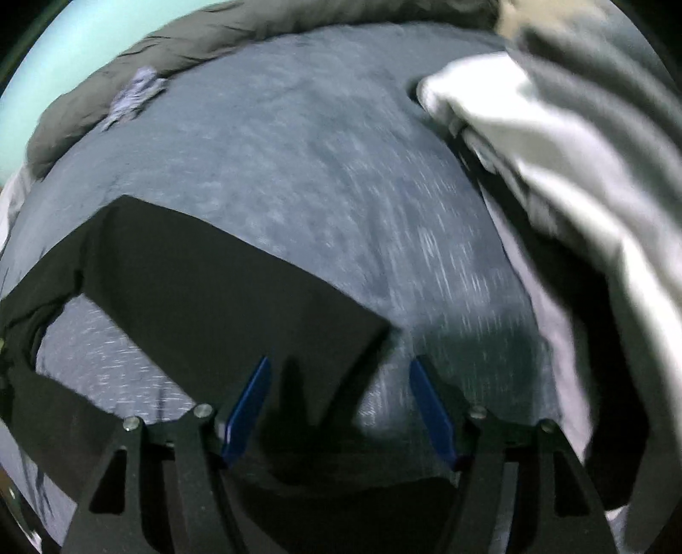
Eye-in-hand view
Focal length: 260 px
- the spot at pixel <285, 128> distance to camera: 229 millimeters
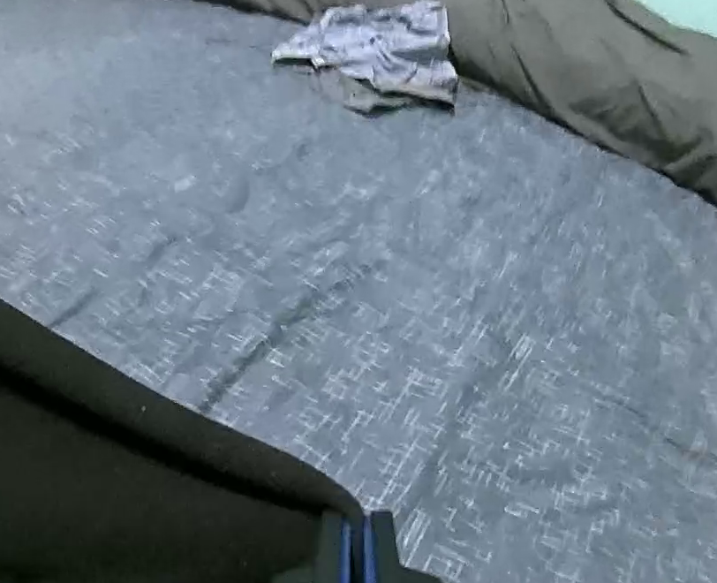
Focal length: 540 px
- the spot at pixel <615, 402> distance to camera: 309 millimeters
